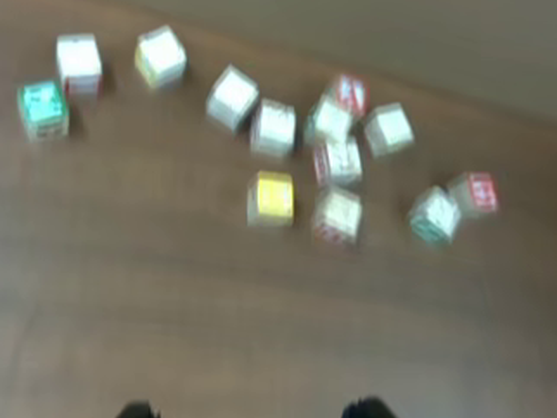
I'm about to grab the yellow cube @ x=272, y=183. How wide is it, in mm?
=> 35 mm
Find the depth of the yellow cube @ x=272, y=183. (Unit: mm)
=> 454 mm
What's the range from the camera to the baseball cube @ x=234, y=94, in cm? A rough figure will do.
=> 47 cm
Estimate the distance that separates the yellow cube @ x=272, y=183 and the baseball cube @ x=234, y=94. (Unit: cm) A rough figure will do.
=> 8 cm
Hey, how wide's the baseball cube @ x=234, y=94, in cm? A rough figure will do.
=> 4 cm
